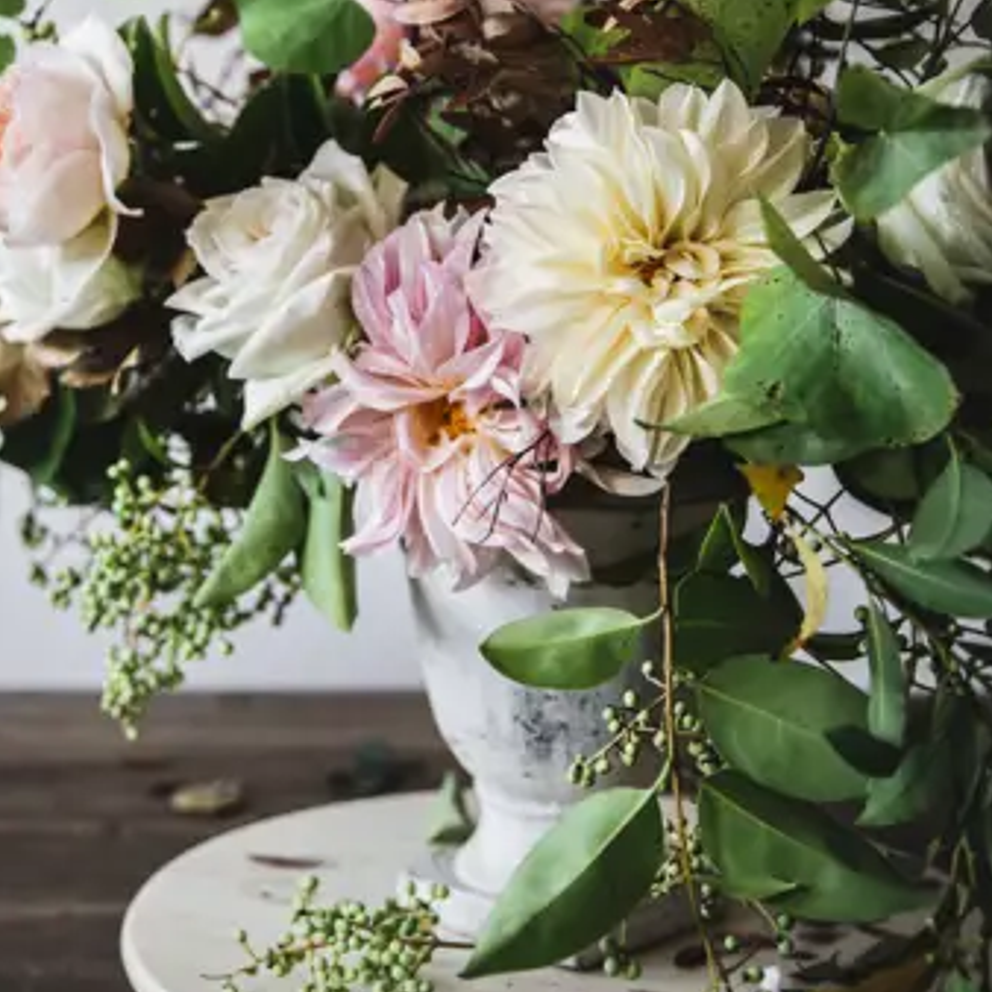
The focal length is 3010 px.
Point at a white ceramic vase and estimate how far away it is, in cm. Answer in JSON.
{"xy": [518, 714], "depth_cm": 100.5}
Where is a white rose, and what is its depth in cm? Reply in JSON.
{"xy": [283, 274], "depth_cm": 92.8}
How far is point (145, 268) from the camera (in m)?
0.97
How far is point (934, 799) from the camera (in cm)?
81.7
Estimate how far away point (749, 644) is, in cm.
86.5
